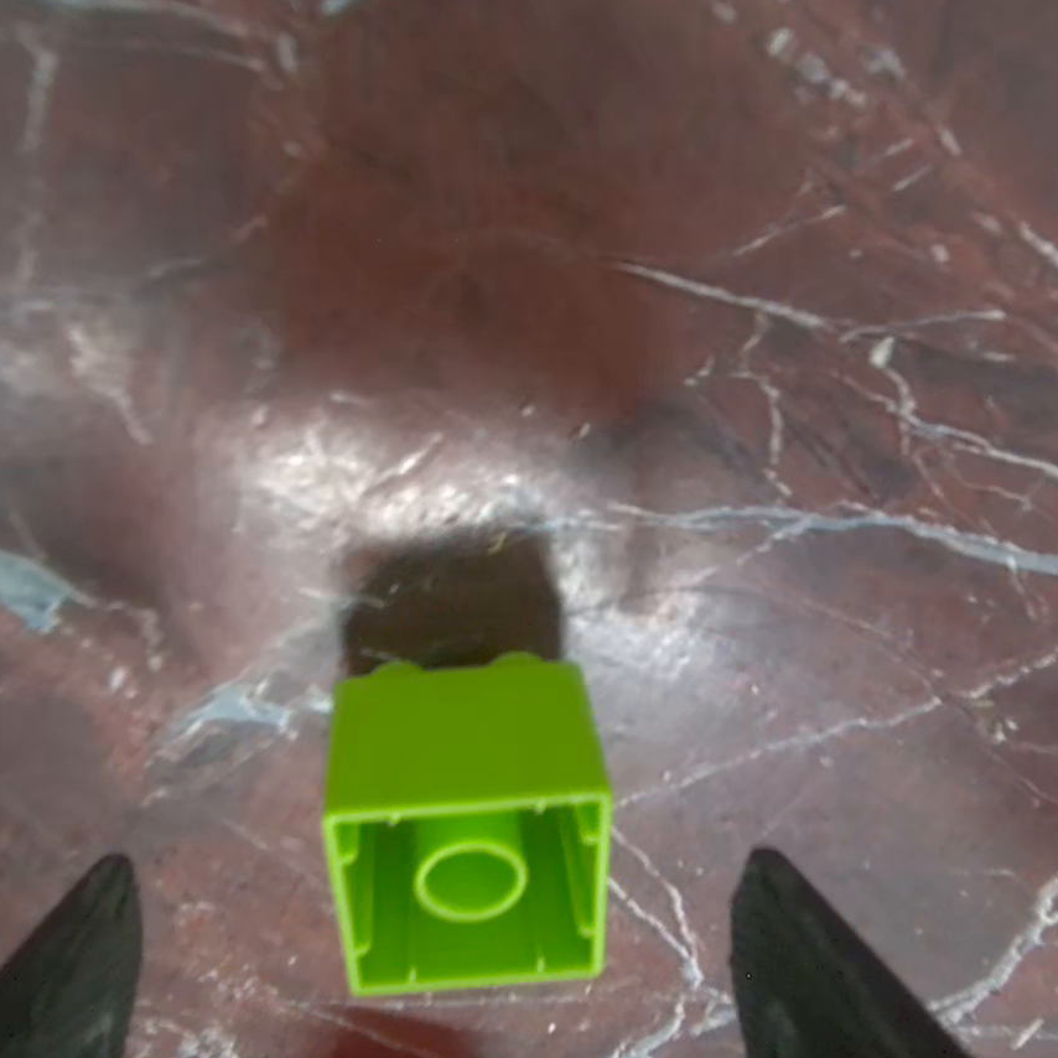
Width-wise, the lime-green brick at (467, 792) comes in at 3.2 centimeters.
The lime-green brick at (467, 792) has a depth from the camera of 9.2 centimeters.
